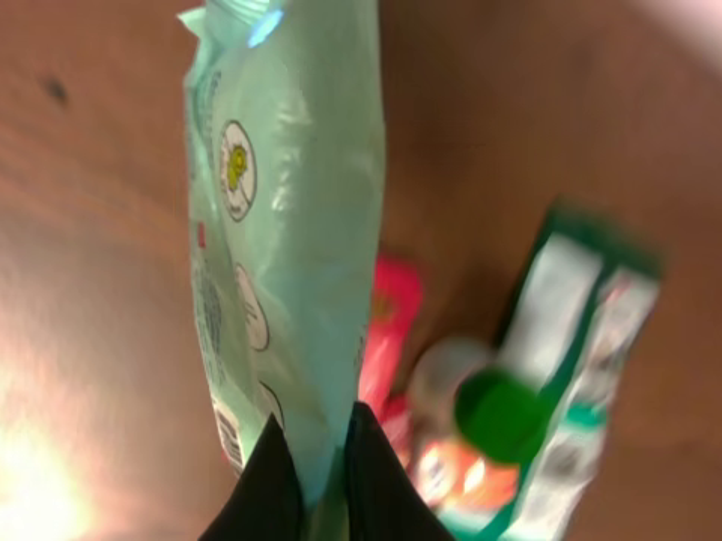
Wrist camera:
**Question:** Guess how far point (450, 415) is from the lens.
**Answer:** 34.7 cm

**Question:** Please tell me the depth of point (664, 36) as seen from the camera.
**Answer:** 42.1 cm

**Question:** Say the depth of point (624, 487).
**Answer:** 49.4 cm

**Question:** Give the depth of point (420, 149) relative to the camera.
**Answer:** 35.8 cm

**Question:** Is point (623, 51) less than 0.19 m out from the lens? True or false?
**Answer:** false

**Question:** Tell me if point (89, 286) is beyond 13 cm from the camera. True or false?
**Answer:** true

